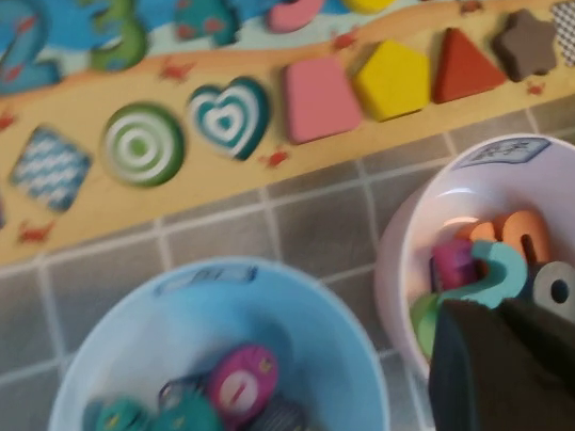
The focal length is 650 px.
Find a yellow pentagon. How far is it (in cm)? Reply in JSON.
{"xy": [394, 78], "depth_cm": 28.5}
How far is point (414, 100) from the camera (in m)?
0.29
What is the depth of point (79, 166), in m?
0.27
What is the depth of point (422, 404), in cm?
29.3
